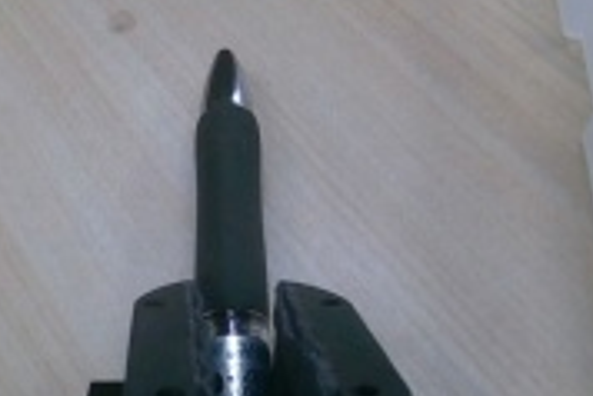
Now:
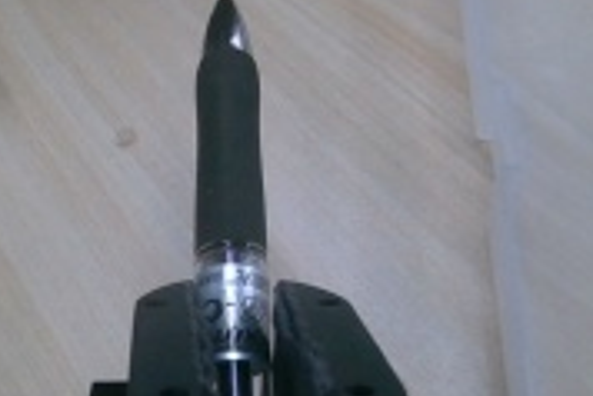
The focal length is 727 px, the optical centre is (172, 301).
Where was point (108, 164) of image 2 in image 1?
[98, 52]
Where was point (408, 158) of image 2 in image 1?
[477, 56]
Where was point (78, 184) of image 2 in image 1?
[59, 75]
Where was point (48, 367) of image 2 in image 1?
[18, 299]
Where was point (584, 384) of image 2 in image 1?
out of view
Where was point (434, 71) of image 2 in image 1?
out of view
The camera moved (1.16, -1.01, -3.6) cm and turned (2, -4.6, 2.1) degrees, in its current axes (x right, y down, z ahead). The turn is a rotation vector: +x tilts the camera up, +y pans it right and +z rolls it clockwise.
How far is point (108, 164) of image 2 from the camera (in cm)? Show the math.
Match in image 1: (98, 52)
Lens distortion: small
With the camera's turn undone = (98, 52) rotated by (-2, 4.6, -2.1) degrees = (149, 83)
Disparity in y = 83 - 164 = -81 px
Pixels from centre = 83 - 301 = -218 px
Depth = (focal length × move down - pixels from centre × move ahead) / disparity = (727 × (-1.01) - (-218) × (-3.6)) / (-81) = (-734.27 - 784.8) / (-81) = -1519.07 / (-81) = 18.8 cm
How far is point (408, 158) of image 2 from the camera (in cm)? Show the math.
Match in image 1: (477, 56)
Lens distortion: small
With the camera's turn undone = (477, 56) rotated by (-2, 4.6, -2.1) degrees = (535, 63)
Disparity in x = 535 - 408 = 127 px
Pixels from centre = 535 - 172 = 363 px
Depth = (focal length × move right - pixels from centre × move ahead) / disparity = (727 × 1.16 - 363 × (-3.6)) / 127 = (843.32 - (-1306.8)) / 127 = 2150.12 / 127 = 16.9 cm
